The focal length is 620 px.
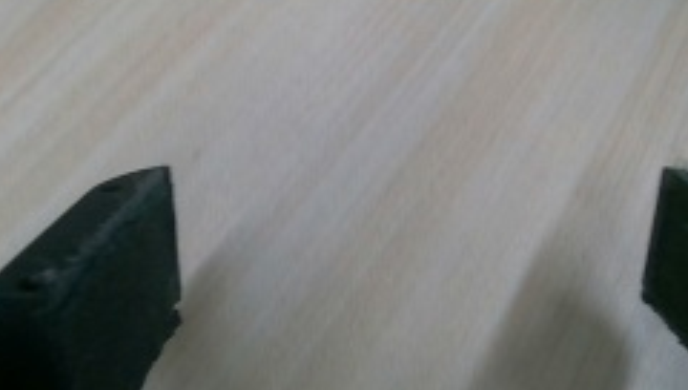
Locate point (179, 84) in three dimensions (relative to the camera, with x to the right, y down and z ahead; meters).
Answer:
(-0.034, -0.023, 0.128)

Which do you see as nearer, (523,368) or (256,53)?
(523,368)

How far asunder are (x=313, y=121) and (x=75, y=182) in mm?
47

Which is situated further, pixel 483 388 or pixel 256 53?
pixel 256 53

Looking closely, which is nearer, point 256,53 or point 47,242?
point 47,242

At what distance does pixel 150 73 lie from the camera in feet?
0.42

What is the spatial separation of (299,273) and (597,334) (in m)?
0.05

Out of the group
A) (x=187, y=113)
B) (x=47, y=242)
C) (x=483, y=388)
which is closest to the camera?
(x=47, y=242)

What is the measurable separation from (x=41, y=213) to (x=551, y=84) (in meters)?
0.10

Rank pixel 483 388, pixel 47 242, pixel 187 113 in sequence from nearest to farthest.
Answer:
1. pixel 47 242
2. pixel 483 388
3. pixel 187 113

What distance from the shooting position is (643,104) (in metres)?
0.13

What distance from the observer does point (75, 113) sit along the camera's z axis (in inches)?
4.93

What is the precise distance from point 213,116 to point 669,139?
0.305 ft

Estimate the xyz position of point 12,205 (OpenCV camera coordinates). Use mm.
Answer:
(-62, 2, 117)

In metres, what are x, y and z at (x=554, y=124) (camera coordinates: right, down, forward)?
(0.043, -0.014, 0.126)

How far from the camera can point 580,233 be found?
0.12 meters

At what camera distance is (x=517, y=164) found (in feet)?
0.40

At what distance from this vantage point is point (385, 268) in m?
0.11

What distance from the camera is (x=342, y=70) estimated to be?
0.13 meters

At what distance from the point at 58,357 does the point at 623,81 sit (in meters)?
0.12

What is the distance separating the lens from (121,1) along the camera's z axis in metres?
0.14

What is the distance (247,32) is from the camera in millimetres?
134
